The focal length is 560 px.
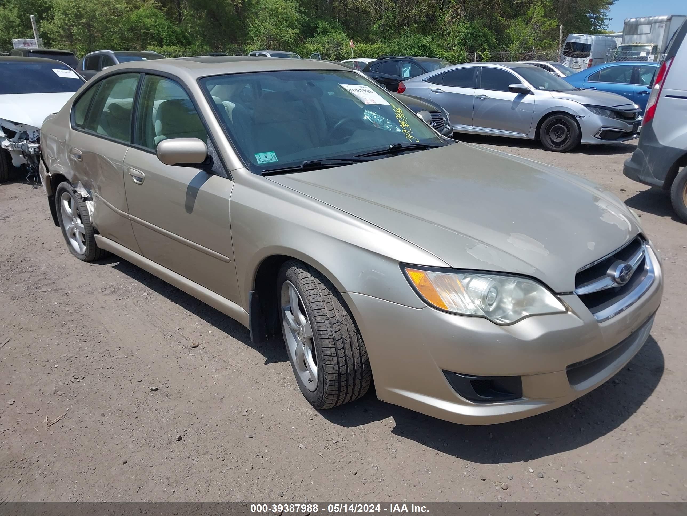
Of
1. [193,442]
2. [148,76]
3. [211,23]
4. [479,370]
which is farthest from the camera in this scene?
[211,23]

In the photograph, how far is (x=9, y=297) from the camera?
4.34 metres

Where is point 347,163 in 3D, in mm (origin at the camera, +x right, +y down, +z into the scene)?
(20, -527, 3137)

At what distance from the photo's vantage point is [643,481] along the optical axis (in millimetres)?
2340

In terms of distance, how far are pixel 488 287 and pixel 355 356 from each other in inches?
27.5

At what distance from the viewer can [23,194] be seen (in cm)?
729

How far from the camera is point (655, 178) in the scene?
18.1ft

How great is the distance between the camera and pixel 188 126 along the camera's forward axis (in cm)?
338

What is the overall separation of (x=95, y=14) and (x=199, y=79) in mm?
31884

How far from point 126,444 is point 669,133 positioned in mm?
5389

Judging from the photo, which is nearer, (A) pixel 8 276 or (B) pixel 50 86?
(A) pixel 8 276

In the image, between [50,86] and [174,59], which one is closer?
[174,59]

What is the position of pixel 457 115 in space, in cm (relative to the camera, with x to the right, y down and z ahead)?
(214, -266, 1047)

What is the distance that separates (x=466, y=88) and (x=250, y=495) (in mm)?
9395

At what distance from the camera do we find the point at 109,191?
4027 millimetres

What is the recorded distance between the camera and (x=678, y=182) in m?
5.41

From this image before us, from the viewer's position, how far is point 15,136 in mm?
7336

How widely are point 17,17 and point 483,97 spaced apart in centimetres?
3405

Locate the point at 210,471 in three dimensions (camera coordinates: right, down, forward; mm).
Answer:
(-598, 960, 2523)

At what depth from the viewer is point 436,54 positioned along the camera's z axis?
30.7m

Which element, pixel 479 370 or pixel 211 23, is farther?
pixel 211 23

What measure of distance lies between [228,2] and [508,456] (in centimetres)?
3611

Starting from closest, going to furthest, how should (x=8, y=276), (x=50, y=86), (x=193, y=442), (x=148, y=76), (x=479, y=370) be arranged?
(x=479, y=370) → (x=193, y=442) → (x=148, y=76) → (x=8, y=276) → (x=50, y=86)
